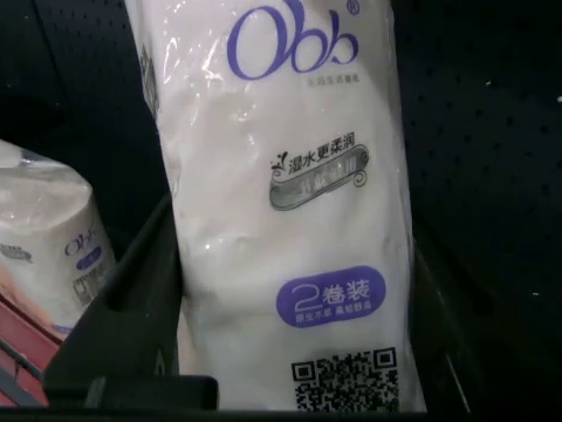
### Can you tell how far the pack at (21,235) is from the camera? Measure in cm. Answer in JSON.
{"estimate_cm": 25.6}

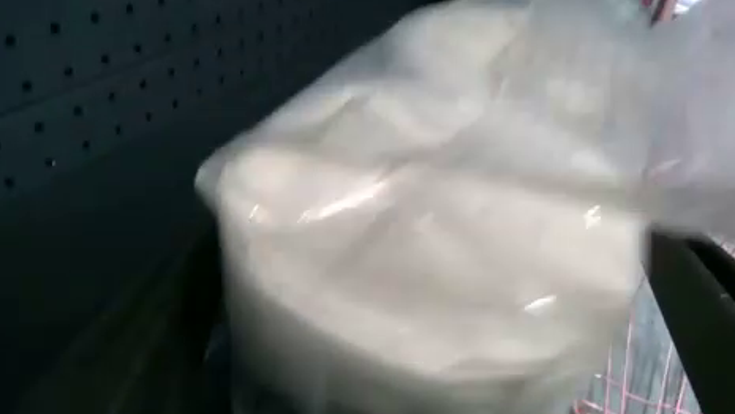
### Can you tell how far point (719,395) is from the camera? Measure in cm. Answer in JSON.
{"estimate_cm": 8.5}

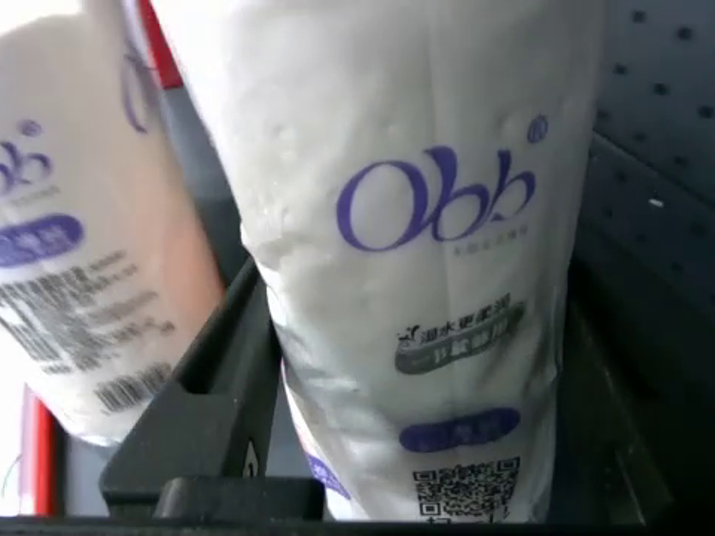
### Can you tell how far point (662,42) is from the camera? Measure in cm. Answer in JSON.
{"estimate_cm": 22.1}

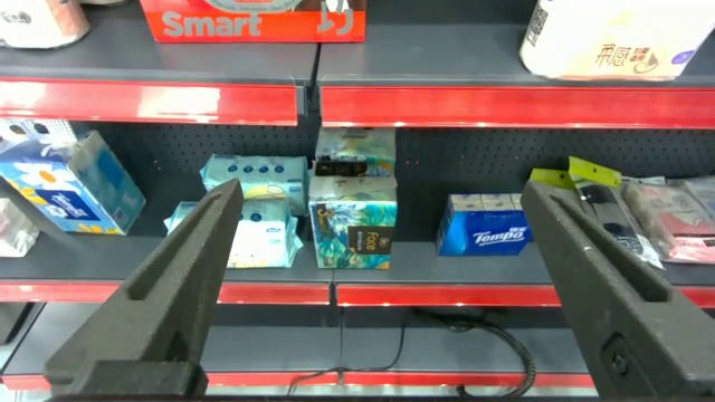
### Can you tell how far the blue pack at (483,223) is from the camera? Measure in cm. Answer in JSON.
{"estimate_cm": 62.2}

